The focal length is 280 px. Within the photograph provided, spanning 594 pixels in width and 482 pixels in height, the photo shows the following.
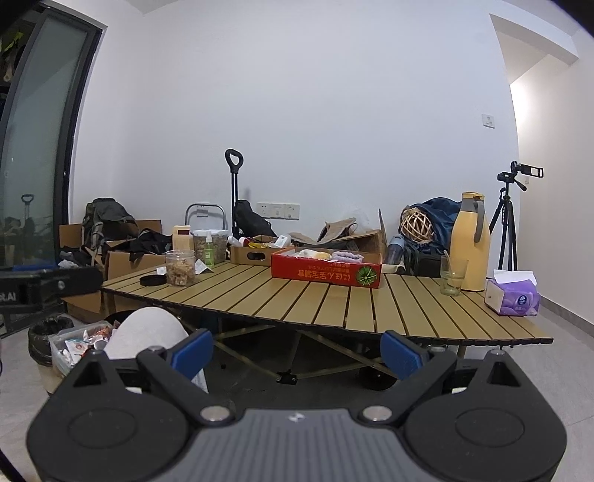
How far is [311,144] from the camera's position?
1493 mm

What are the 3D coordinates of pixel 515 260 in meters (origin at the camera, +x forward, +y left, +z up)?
(1.129, -1.150, 0.041)

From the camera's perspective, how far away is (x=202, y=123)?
1.59 m

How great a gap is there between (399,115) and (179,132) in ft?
4.72

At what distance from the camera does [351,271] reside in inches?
30.78

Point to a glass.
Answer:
(453, 276)

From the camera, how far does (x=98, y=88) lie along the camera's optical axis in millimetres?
1421

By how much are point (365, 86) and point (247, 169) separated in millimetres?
891

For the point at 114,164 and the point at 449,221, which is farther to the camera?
the point at 114,164

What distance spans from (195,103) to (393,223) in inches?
60.53

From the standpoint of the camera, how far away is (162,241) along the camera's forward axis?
1.31 metres

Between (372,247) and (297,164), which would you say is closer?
(372,247)

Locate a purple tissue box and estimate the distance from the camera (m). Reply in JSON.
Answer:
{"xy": [514, 297], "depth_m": 0.515}

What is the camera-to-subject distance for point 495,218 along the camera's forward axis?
1.13 metres

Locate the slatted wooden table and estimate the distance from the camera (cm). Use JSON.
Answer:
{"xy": [334, 308], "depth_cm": 60.2}

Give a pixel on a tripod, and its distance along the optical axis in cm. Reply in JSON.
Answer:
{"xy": [507, 223], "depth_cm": 108.6}

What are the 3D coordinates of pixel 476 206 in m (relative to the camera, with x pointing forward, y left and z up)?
(0.719, -0.557, 0.192)

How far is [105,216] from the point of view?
4.964 ft

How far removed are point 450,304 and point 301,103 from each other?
4.634 feet

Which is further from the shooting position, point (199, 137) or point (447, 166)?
point (199, 137)

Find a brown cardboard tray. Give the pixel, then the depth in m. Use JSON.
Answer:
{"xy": [256, 254], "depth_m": 1.017}

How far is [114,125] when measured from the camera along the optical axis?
1.72 meters

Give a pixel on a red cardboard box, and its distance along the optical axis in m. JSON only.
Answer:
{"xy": [326, 273], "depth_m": 0.804}
